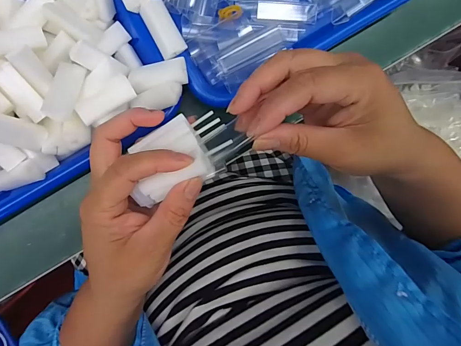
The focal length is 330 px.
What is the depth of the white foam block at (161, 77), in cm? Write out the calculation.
Edges: (129, 81), (186, 69)
True size: about 4.7 cm
Size in the image = sqrt((186 - 129)^2 + (81 - 69)^2) = 58 px
Distance = focal length * true size / size in the image = 330 * 4.7 / 58 = 26.7 cm
